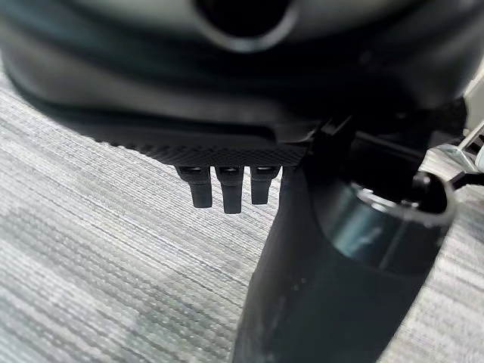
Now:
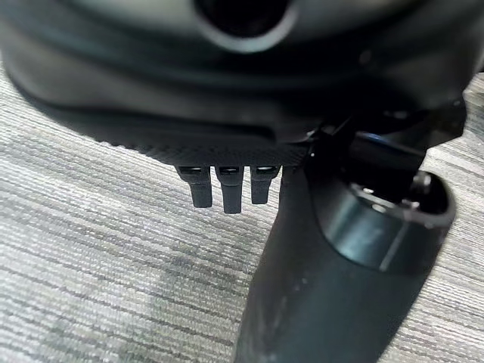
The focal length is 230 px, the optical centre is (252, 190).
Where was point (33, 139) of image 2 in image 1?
[29, 216]
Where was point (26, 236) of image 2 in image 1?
out of view
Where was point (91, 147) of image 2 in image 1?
[84, 230]
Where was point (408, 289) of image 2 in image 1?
on the gripper
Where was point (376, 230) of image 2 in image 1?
moved
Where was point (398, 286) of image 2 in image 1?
on the gripper
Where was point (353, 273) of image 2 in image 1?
on the gripper
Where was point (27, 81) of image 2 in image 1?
on the gripper
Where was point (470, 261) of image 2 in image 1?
out of view
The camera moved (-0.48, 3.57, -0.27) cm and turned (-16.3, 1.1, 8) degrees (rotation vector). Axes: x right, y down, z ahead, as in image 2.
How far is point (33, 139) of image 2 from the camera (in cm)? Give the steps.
In image 1: (29, 216)
Lens distortion: small
With the camera's turn undone = (29, 216) rotated by (16.3, -1.1, -8) degrees = (24, 182)
Shift in y = 182 - 139 = 43 px
Pixels from centre = 182 - 190 = -8 px
Depth = (focal length * move down - pixels from centre * move ahead) / shift = (230 * 3.57 - (-8) * (-0.27)) / 43 = (821.1 - 2.16) / 43 = 818.94 / 43 = 19.0 cm
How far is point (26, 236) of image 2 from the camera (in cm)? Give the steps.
In image 1: out of view, so can't triangulate
Depth: about 15.5 cm
